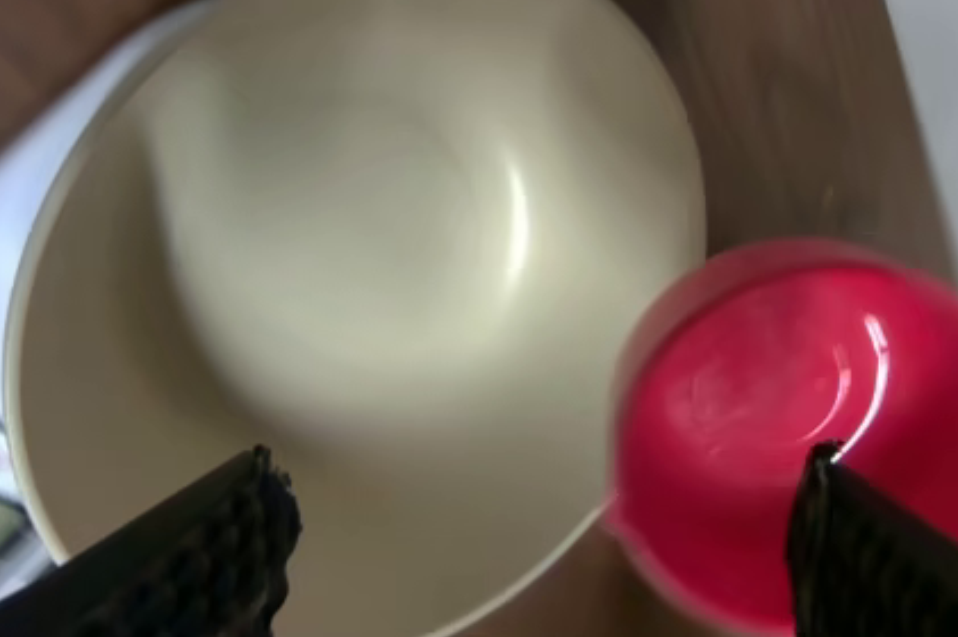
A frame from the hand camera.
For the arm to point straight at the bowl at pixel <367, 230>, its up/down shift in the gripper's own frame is 0.021 m down.
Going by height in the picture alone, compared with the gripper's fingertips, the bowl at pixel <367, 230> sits higher.
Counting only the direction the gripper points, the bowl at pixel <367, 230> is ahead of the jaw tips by 0.126 m.
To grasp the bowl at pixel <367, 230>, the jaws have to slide left.
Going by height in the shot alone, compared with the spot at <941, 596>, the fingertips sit higher.
